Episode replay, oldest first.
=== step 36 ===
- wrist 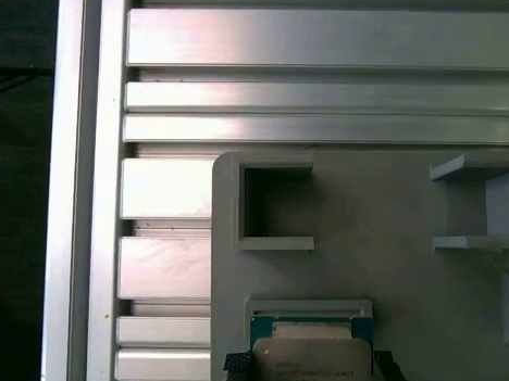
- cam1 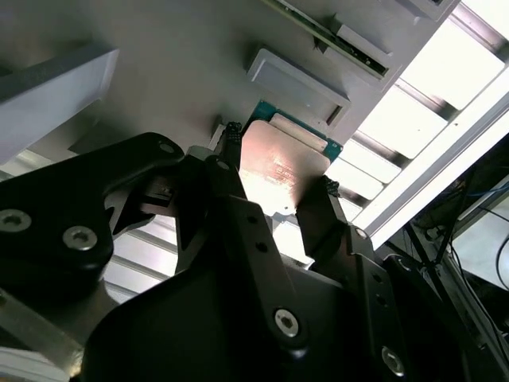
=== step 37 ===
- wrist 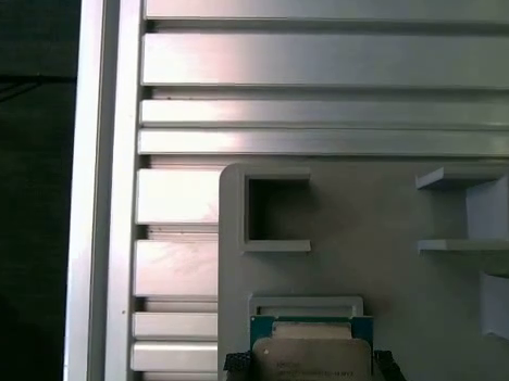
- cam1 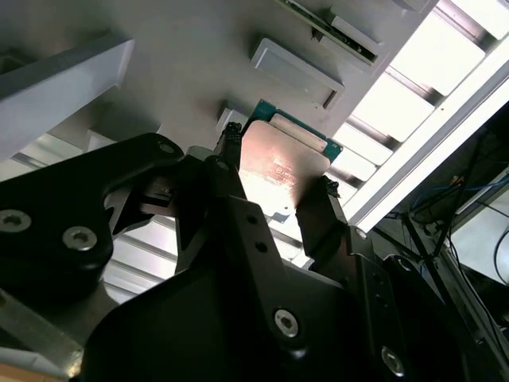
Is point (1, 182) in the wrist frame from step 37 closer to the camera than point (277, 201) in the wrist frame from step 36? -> no
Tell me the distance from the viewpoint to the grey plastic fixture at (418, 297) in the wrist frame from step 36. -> approximately 20.2 centimeters
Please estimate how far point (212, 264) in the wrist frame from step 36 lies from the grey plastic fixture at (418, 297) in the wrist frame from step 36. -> approximately 10.1 centimeters
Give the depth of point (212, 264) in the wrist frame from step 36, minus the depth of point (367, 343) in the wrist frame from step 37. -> 6.0 centimeters
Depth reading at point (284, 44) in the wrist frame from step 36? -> approximately 22.6 centimeters
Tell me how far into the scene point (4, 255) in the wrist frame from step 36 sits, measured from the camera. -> approximately 109.7 centimeters
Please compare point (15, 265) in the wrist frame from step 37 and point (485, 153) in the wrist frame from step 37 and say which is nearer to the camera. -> point (485, 153) in the wrist frame from step 37
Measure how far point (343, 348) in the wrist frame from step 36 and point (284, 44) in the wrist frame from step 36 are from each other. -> approximately 15.4 centimeters
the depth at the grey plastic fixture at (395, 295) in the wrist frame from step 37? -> approximately 22.5 centimeters
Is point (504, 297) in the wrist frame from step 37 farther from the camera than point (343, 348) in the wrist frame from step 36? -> yes
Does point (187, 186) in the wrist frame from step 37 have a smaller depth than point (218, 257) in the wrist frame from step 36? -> no
